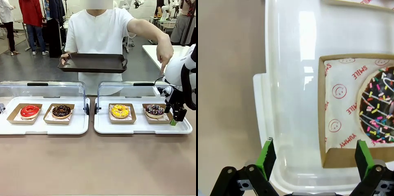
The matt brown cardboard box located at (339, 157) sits 180 mm from the camera.
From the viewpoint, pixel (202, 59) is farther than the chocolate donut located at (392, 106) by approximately 60 mm.
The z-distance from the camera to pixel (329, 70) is 170 mm.
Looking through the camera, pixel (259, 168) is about 100 mm away.
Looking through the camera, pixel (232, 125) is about 215 mm away.
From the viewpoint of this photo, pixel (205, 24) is 185 mm away.
